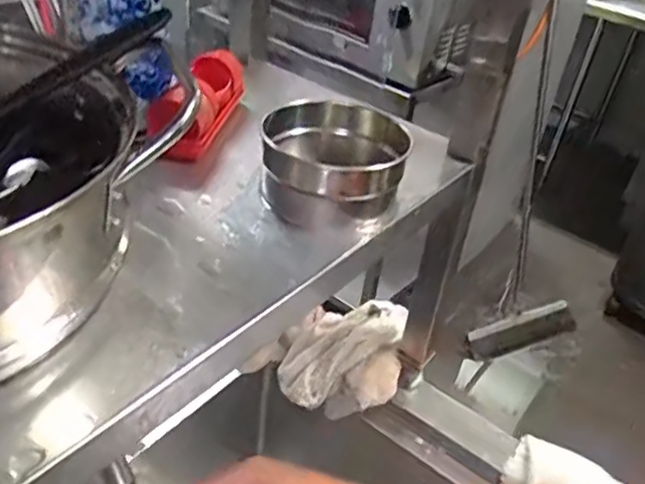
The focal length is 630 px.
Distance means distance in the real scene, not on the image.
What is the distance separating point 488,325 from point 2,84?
6.138 feet

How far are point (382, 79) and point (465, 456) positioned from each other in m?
1.02

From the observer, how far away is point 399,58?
4.703 feet

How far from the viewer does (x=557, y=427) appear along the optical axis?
2119mm

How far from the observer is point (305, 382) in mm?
712

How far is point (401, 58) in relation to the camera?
143.0cm

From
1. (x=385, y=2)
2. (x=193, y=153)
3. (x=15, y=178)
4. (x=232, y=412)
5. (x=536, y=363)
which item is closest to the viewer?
(x=15, y=178)

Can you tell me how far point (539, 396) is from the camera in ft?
6.83

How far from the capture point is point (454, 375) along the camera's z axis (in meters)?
2.07

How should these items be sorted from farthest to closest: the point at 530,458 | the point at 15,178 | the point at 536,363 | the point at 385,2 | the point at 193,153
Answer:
the point at 536,363, the point at 385,2, the point at 530,458, the point at 193,153, the point at 15,178

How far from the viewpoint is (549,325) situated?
7.075 ft

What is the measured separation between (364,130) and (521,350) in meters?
1.74

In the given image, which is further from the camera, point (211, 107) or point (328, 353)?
point (328, 353)

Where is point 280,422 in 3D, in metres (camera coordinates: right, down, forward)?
(-0.054, 0.232, 0.813)

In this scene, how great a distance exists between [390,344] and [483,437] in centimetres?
14.2

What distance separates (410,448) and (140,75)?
1.562ft

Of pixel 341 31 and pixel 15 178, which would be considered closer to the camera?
pixel 15 178

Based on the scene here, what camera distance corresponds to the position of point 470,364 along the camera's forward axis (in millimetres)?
2030

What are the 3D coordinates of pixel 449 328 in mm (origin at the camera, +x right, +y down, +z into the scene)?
(412, 281, 2049)

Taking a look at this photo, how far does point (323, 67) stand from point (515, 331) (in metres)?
1.13

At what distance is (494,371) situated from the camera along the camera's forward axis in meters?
2.03

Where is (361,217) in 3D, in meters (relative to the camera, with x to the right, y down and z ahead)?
(0.028, -0.018, 0.458)
